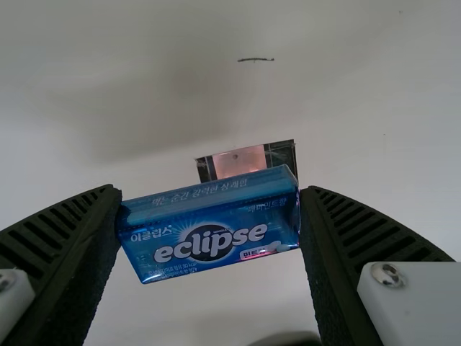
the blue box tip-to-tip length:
73 mm
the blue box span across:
37 mm
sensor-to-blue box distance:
114 mm
